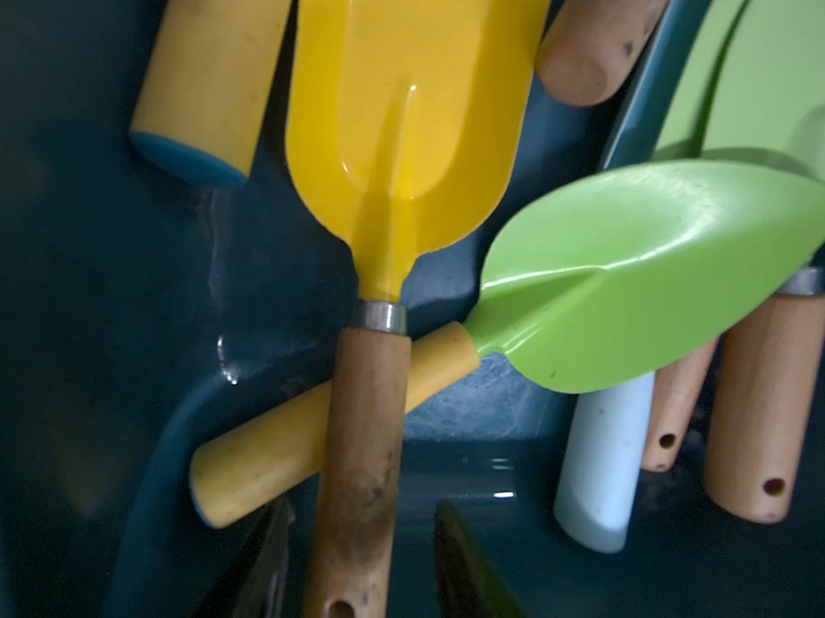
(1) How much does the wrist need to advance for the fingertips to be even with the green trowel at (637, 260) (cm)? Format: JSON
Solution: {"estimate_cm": 5.1}
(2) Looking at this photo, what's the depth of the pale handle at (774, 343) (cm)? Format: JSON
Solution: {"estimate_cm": 12.3}
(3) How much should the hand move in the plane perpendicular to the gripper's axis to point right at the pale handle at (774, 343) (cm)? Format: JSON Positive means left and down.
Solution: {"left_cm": -13.8, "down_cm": -1.6}
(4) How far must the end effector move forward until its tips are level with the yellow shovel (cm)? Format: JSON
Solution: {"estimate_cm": 5.6}
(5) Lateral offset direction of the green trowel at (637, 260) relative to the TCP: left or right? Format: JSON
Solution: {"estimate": "right"}
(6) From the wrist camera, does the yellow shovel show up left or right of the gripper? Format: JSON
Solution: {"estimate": "right"}
